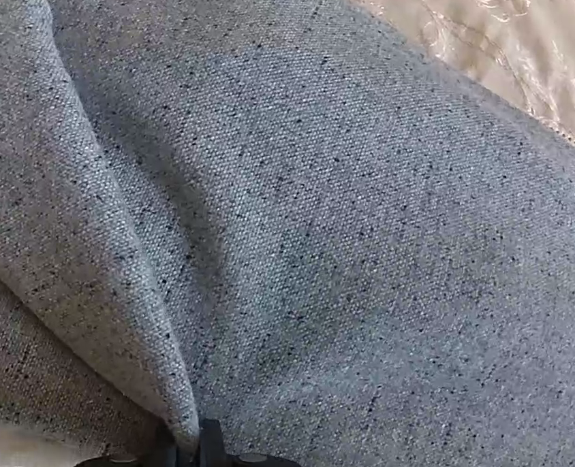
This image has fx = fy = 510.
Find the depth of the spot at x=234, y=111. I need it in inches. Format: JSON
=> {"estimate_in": 6.1}
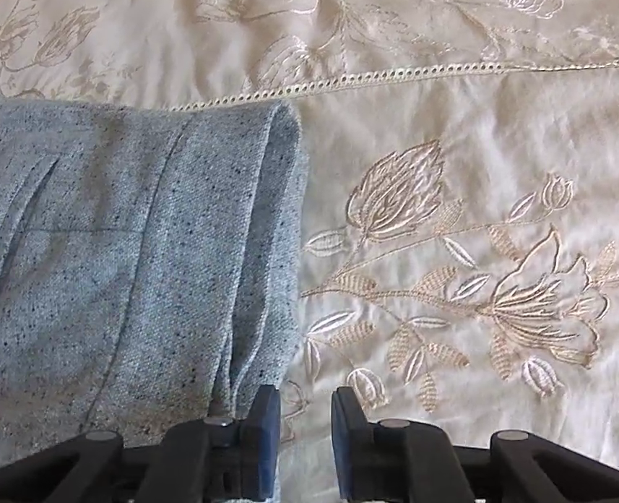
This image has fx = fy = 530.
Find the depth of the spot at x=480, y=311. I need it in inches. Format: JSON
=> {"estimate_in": 8.7}
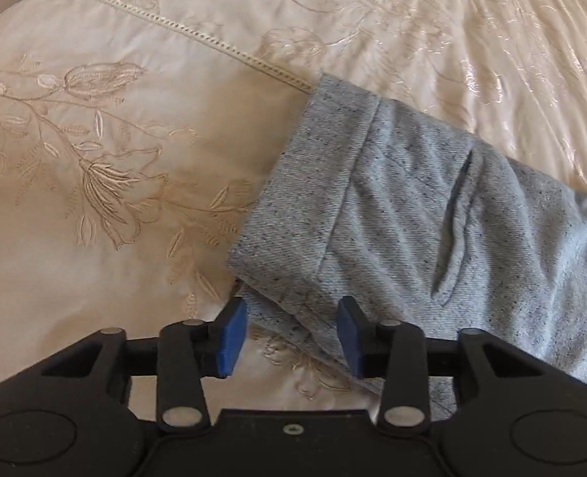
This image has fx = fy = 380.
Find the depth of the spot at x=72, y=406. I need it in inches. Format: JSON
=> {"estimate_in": 2.3}
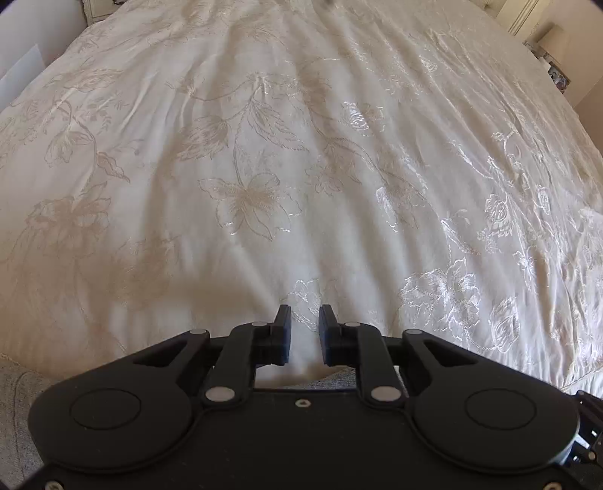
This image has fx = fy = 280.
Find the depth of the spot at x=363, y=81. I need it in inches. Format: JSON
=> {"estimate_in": 13.1}
